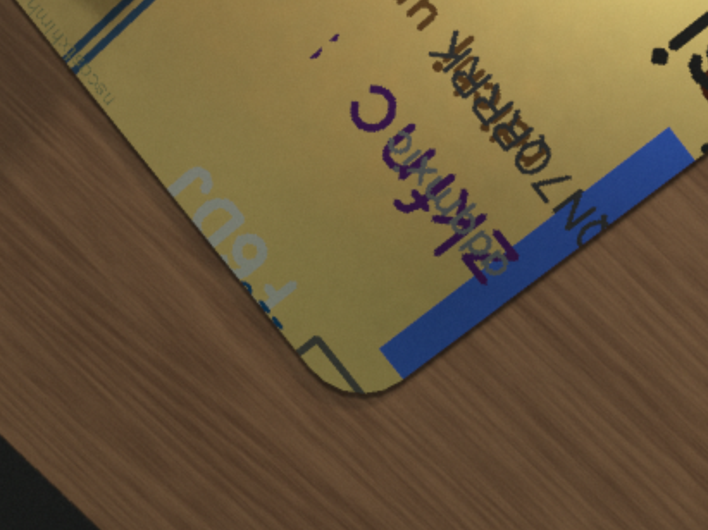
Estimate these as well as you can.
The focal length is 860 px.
jaws-to-surface at [6, 9] translation - 8 cm to the left, then 6 cm up, then 10 cm forward
the surface at [664, 148] z distance from camera - 17 cm
the surface at [664, 148] horizontal offset from tool tip - 5 cm to the right
EE vertical move in image to aim at the surface at [664, 148] - up
